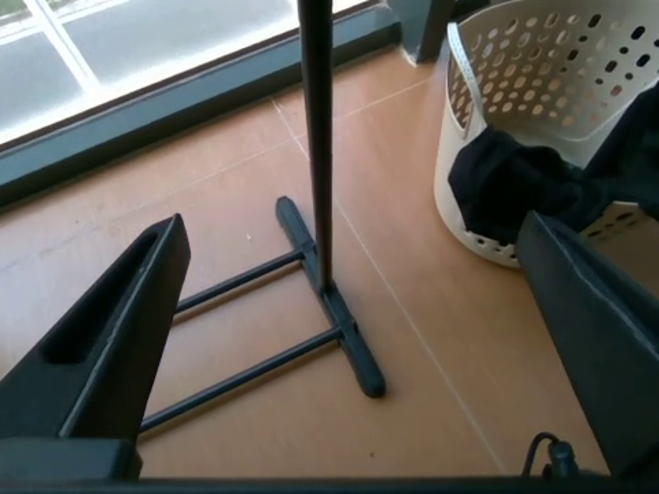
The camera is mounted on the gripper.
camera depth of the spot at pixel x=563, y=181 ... 22.0 in
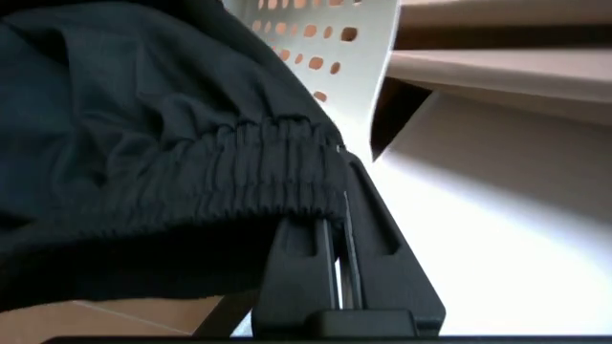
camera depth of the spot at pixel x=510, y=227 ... 16.7 in
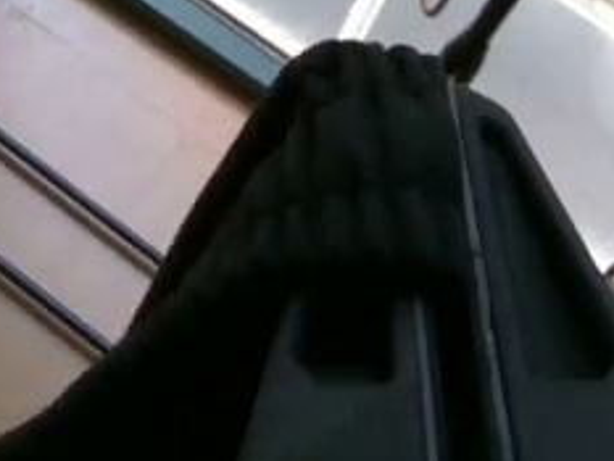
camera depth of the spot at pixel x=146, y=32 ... 60.4 in
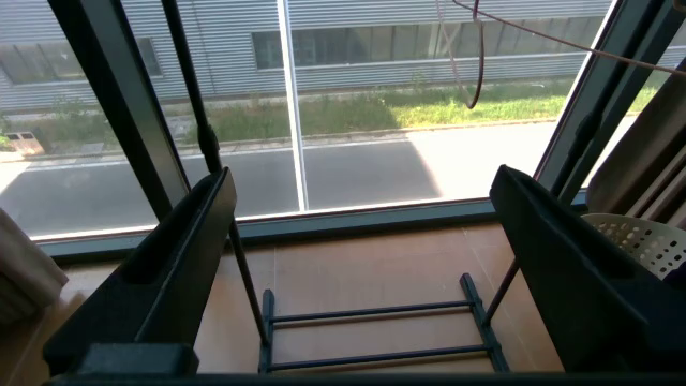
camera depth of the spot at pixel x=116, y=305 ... 3.8 in
